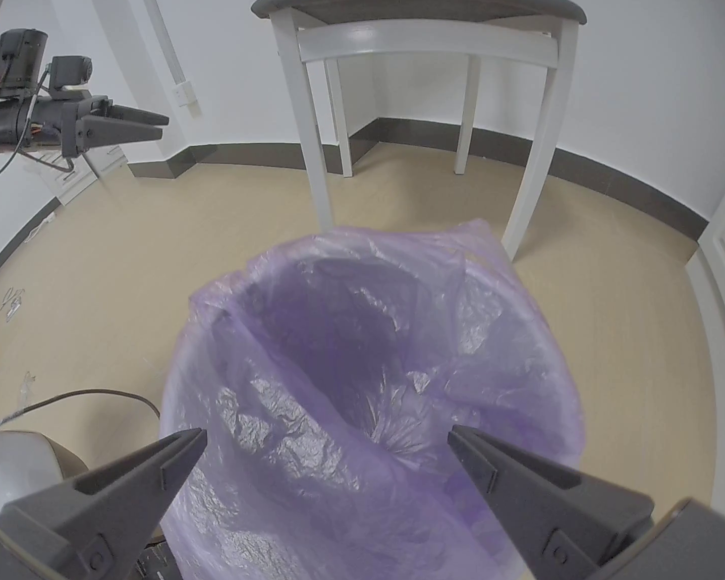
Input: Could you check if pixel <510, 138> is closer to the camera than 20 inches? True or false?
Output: False.
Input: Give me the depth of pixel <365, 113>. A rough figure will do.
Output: 30 inches.
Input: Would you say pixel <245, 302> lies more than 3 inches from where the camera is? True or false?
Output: True.
